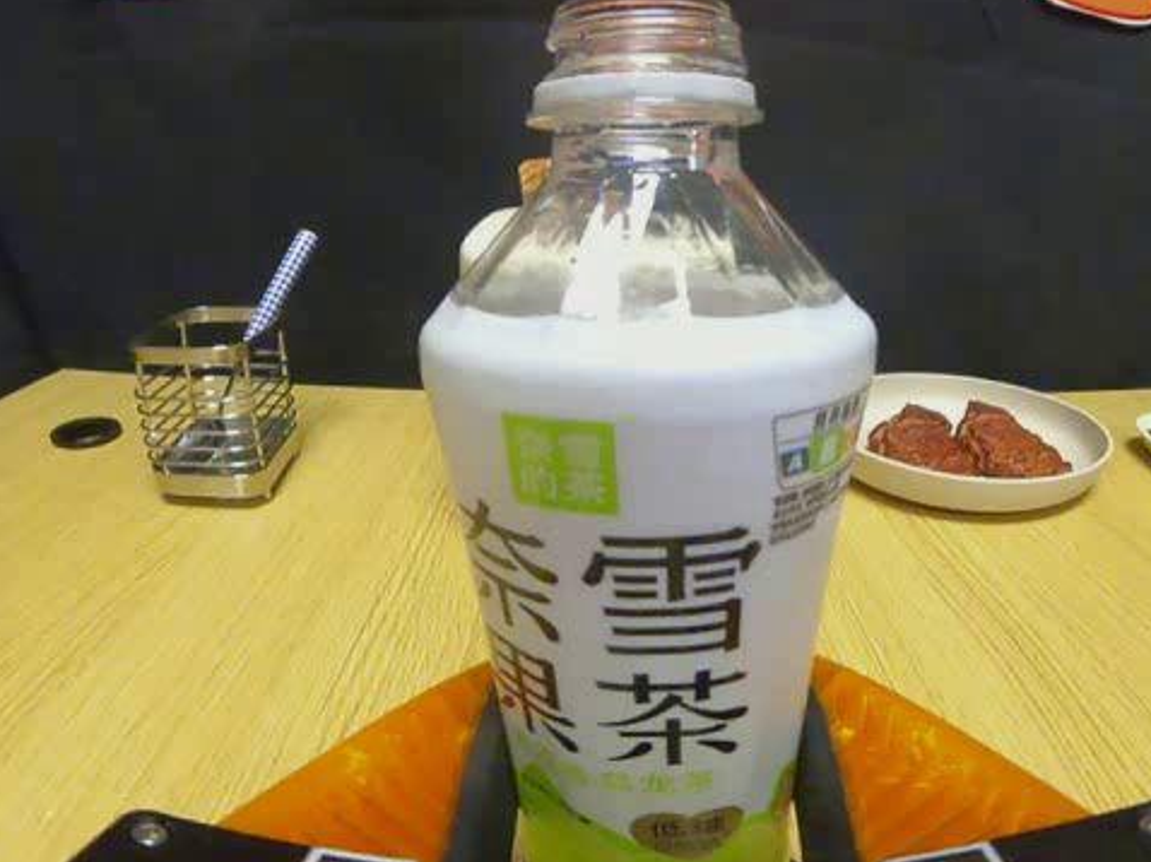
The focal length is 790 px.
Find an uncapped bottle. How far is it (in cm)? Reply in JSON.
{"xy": [651, 506], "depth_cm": 8.0}
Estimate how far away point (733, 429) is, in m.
0.078
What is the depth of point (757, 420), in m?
0.078
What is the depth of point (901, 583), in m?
0.308
